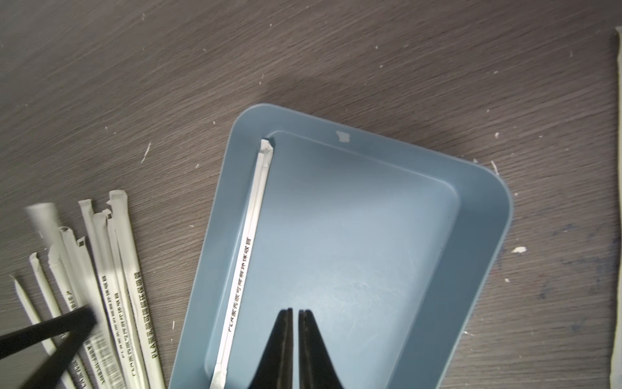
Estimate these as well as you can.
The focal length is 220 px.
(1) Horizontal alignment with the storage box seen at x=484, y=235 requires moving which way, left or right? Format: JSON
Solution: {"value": "right"}
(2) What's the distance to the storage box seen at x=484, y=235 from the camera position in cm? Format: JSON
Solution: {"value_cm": 14.3}
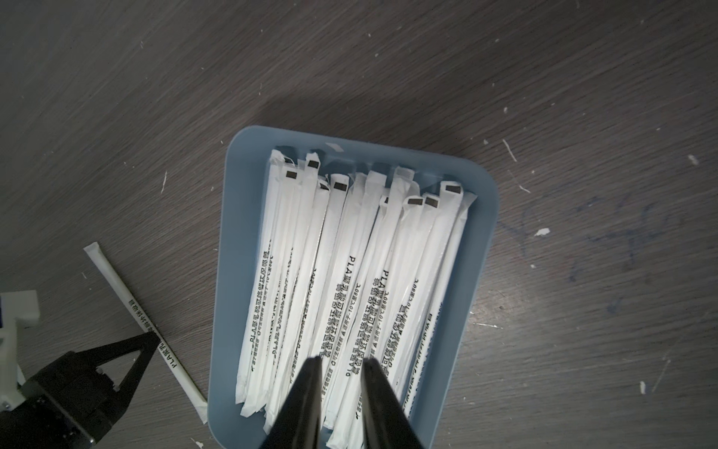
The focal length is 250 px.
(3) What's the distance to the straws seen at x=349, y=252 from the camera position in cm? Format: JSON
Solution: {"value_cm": 20.2}
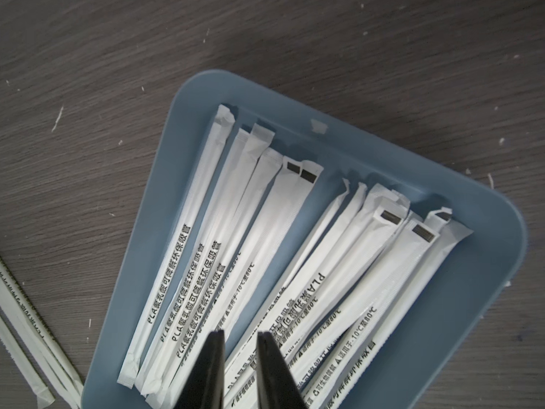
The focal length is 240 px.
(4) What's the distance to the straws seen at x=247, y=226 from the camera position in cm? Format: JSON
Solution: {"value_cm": 16.8}
